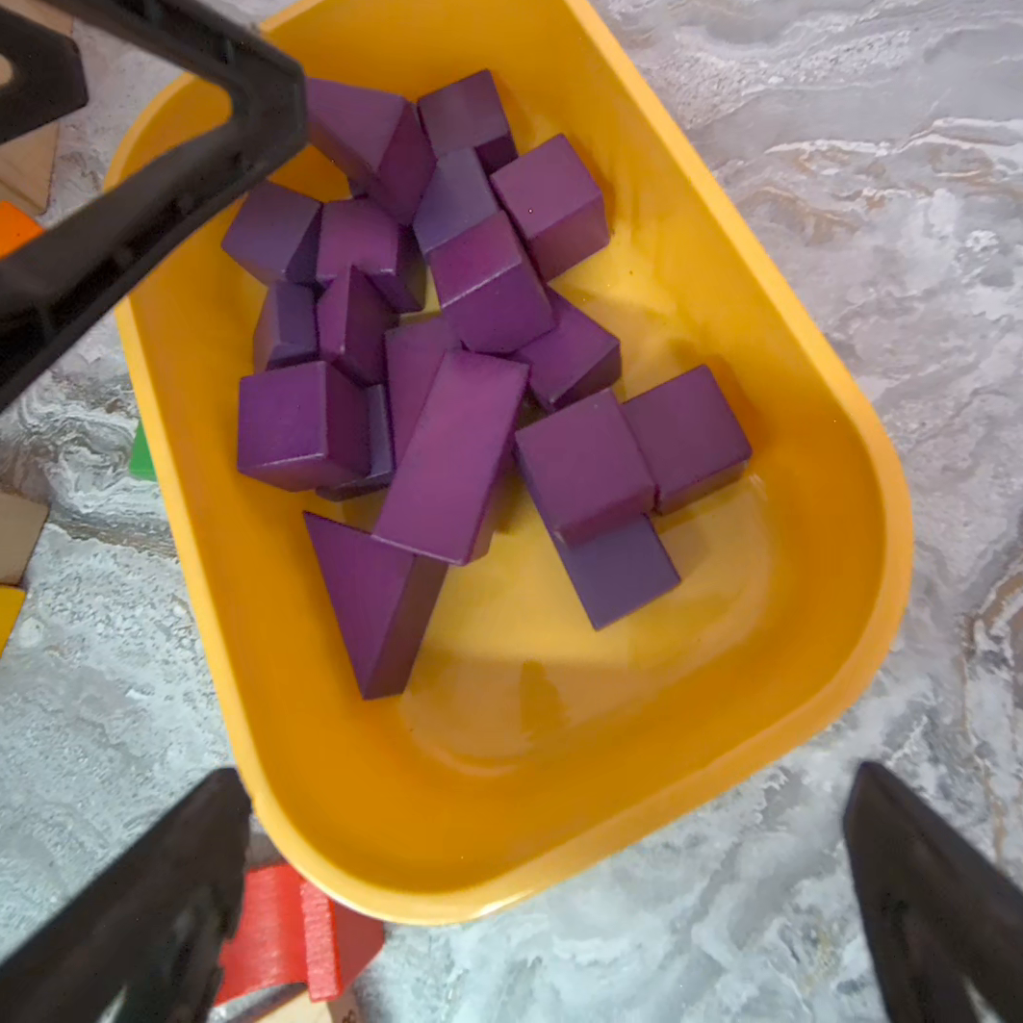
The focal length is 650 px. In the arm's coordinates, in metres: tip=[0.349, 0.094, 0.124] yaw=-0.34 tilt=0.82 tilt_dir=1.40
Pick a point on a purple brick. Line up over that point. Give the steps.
Purple brick: at (550, 194)
Spot straight below the gripper: (596, 745)
Offset right in the image: about -0.009 m
Offset up in the image: about 0.158 m
Image right, in the arm's axes = (cos(yaw), sin(yaw)) = (cos(-0.34), sin(-0.34)) = (0.943, -0.333)
Image up, in the arm's axes = (-sin(yaw), cos(yaw)) = (0.333, 0.943)
Move = offset right * image right + offset up * image up = -0.009 * (0.943, -0.333) + 0.158 * (0.333, 0.943) = (0.044, 0.152) m
Goal = tip + move = (0.349, 0.094) + (0.044, 0.152) = (0.393, 0.246) m
Length of the move = sqrt(0.044^2 + 0.152^2) = 0.158 m
Lined up already (within 0.02 m)? 0.158 >= 0.02, so no
